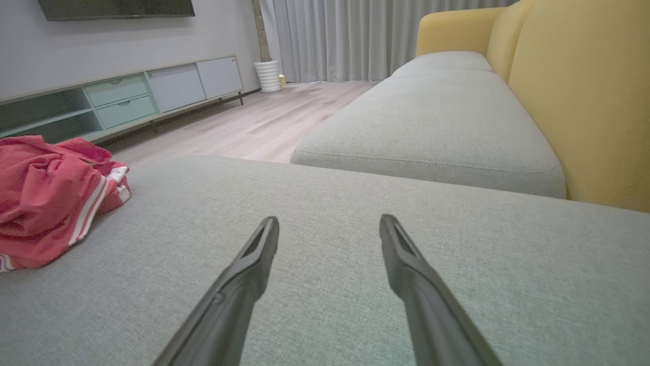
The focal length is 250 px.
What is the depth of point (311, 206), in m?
0.291
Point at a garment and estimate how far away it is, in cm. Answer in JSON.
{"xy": [45, 198], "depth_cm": 25.6}
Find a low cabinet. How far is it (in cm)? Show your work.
Location: (127, 96)
Opposite edges: (113, 75), (125, 132)
Apparent size = sqrt((125 - 113)^2 + (132 - 75)^2) = 58 px
Physical size: about 38.4 cm
Distance from the camera = focal length * physical size / apparent size = 250 * 38.4 / 58 = 165.5 cm
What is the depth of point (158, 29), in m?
2.213
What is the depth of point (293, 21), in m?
3.510
